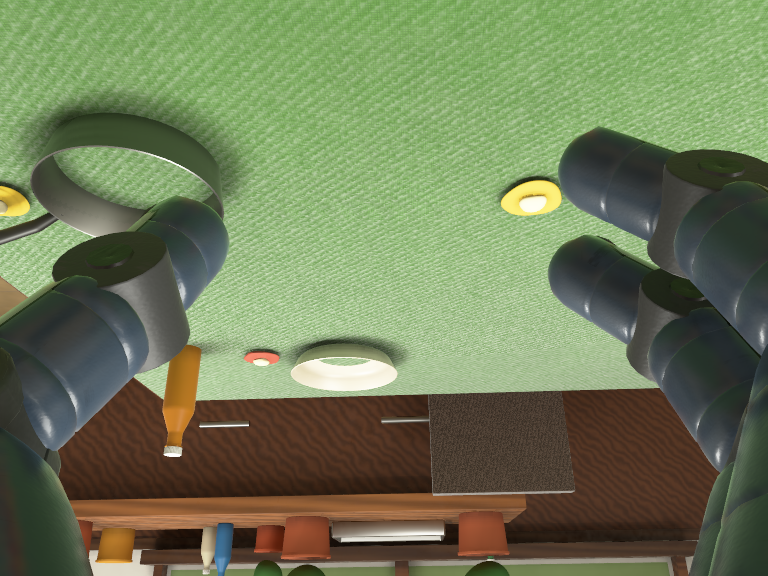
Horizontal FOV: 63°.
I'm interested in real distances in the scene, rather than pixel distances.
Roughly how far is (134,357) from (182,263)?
0.020m

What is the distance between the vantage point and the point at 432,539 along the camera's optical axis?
2.674 meters

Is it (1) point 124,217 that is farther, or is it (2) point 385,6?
(1) point 124,217

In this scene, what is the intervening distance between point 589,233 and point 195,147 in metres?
0.631

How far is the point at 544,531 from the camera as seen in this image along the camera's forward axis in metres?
2.889

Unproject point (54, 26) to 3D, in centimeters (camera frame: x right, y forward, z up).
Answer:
(-33.9, 64.6, 26.9)

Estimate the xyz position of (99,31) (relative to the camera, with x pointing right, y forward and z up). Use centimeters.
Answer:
(-29.6, 65.2, 26.7)

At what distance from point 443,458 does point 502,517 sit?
15.73 inches

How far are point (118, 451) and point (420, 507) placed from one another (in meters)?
1.185

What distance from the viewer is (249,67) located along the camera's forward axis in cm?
69.9

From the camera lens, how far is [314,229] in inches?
39.80

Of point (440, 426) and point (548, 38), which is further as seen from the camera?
point (440, 426)

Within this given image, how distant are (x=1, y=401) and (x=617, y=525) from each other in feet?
10.563

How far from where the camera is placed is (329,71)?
0.706 metres

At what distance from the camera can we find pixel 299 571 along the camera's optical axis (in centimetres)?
225.0

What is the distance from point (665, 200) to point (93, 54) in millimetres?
723

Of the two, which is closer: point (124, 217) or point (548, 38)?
point (548, 38)

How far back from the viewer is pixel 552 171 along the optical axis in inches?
34.62

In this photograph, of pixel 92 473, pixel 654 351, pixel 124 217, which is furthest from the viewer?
pixel 92 473

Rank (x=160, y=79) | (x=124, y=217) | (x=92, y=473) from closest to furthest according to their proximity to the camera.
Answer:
(x=160, y=79), (x=124, y=217), (x=92, y=473)

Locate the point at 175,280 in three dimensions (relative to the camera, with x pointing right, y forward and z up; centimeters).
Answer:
(-3.6, 10.9, 0.1)

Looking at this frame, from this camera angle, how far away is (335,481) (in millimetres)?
2335

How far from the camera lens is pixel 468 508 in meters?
2.204
